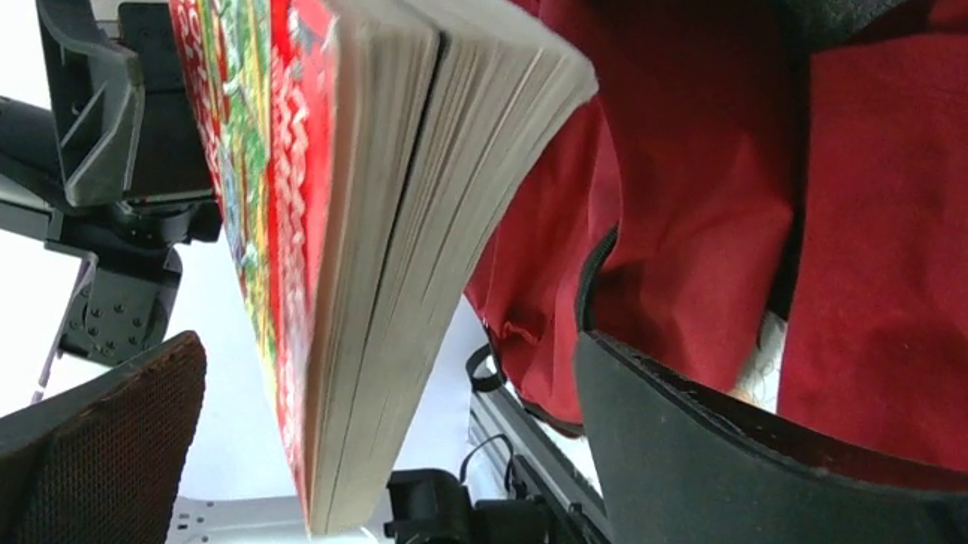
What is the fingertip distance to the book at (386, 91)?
Around 3.0 inches, I'd say.
